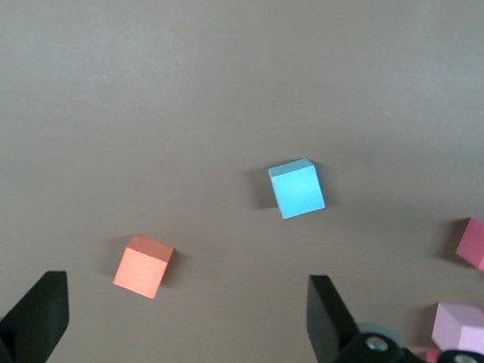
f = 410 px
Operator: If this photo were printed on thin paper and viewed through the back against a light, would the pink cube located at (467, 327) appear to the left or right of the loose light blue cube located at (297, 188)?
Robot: Left.
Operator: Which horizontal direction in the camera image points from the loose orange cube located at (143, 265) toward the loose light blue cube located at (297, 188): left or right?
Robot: Right.
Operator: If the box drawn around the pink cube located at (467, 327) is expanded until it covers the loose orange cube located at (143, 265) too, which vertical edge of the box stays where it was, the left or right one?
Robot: Right.
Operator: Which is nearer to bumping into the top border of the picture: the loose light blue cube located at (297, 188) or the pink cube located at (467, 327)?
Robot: The loose light blue cube.
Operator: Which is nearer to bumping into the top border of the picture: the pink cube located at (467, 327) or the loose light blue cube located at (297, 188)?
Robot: The loose light blue cube.
